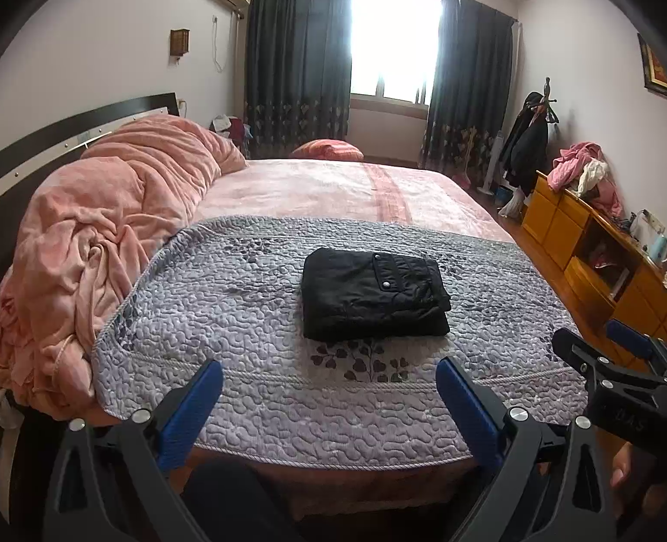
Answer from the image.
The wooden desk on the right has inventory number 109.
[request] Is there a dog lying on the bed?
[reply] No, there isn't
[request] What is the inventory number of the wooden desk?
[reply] 109
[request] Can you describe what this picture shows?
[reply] A bedroom where a folded black garment lies on a grey quilted cover on a bed with pink bedding, with gripper arms in the foreground and a wooden desk on the right.
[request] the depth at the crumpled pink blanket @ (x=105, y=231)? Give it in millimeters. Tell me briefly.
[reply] 484 millimeters.
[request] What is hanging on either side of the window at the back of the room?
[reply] Dark curtains
